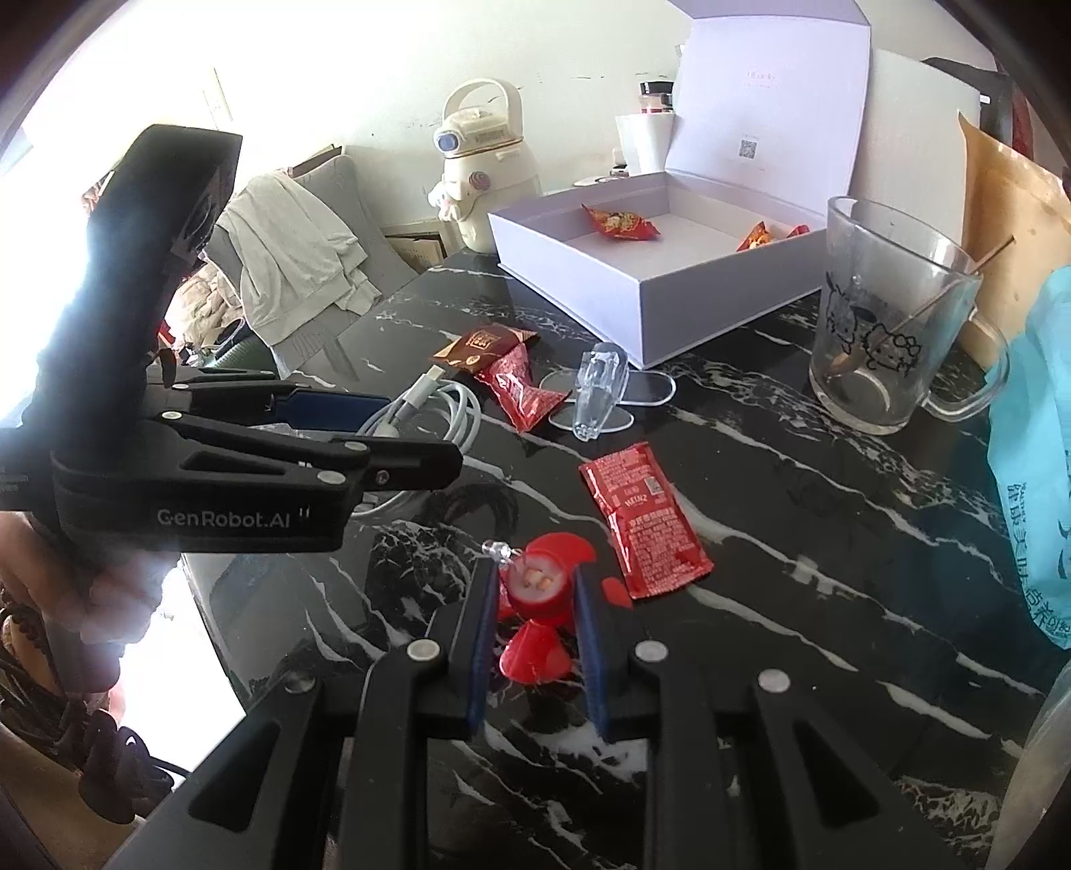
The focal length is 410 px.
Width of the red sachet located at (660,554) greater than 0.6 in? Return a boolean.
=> true
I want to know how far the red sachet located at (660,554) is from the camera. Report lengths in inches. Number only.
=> 6.2
